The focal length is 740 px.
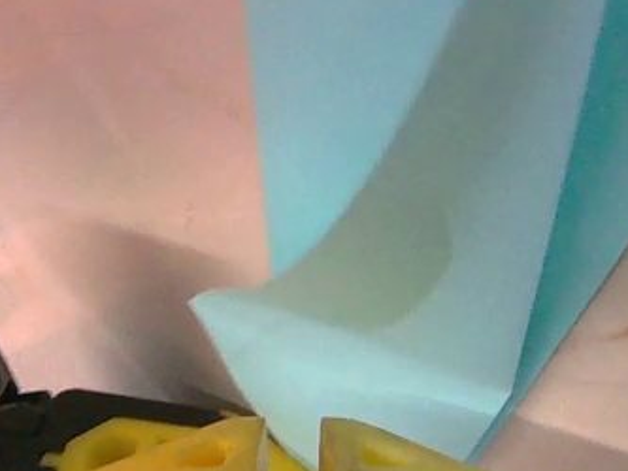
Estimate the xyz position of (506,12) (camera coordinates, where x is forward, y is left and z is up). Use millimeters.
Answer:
(95, -25, 29)

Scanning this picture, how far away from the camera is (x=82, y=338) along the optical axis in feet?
0.77

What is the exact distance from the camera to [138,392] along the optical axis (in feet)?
0.72

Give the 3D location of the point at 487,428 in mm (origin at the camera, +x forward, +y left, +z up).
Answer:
(124, -28, -31)

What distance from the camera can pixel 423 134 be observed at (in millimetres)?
111

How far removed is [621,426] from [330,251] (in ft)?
0.18

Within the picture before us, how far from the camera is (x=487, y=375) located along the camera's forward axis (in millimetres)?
119

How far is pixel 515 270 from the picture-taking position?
108 millimetres

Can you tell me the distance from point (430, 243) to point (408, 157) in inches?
0.56

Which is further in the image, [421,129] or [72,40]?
[72,40]

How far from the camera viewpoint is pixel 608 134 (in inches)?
3.60

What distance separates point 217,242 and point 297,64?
5.1 centimetres

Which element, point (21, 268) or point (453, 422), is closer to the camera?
point (453, 422)

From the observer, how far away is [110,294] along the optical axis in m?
0.21

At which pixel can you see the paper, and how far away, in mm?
(438, 227), 116 mm

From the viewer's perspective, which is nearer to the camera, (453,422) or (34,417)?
(453,422)

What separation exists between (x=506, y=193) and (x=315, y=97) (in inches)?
1.47

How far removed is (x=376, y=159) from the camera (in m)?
0.12
